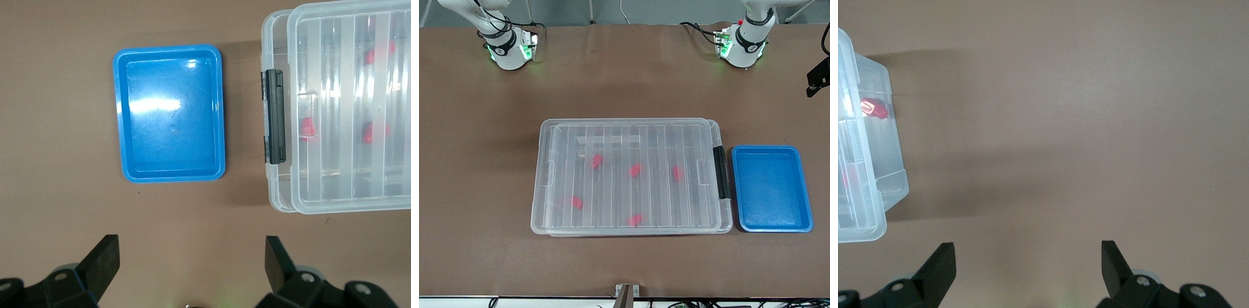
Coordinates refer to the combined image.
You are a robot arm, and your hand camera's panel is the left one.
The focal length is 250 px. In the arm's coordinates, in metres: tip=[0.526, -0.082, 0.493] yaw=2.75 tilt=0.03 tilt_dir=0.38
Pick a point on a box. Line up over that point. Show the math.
Box: at (276, 185)
Spot straight below the gripper: (207, 160)
Error right in the image: about 0.137 m
Error up in the image: about -0.031 m
Image right, in the arm's axes = (cos(yaw), sin(yaw)) = (cos(2.75), sin(2.75)) = (-0.924, 0.382)
Image up, in the arm's axes = (-sin(yaw), cos(yaw)) = (-0.382, -0.924)
Move = error right * image right + error up * image up = 0.137 * (-0.924, 0.382) + (-0.031) * (-0.382, -0.924) = (-0.115, 0.081) m
New position = tip + move = (0.526, -0.082) + (-0.115, 0.081) = (0.411, -0.001) m
Length of the move = sqrt((-0.115)^2 + 0.081^2) = 0.141 m
Lined up already (within 0.02 m)? 0.141 >= 0.02, so no
